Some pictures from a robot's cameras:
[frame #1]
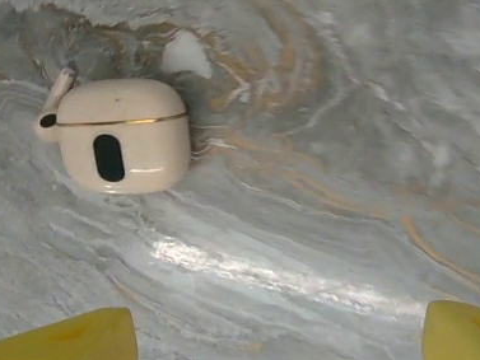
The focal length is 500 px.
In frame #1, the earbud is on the left.
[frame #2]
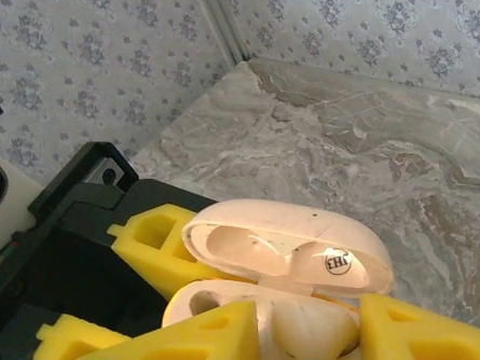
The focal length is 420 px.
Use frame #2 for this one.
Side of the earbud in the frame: right.
